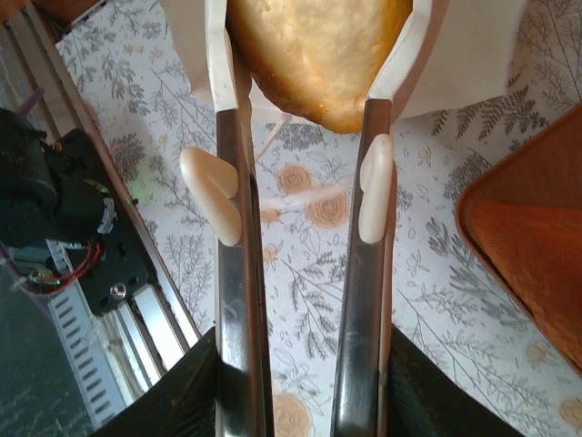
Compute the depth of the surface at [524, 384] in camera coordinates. I'd say 25.3 centimeters.
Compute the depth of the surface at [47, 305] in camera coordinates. I'd say 35.7 centimeters.
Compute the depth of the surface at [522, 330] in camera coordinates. I'd say 26.0 centimeters.
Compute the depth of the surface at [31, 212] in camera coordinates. I'd say 25.2 centimeters.
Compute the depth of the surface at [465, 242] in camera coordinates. I'd say 27.2 centimeters.
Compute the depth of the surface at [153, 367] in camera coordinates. I'd say 31.8 centimeters.
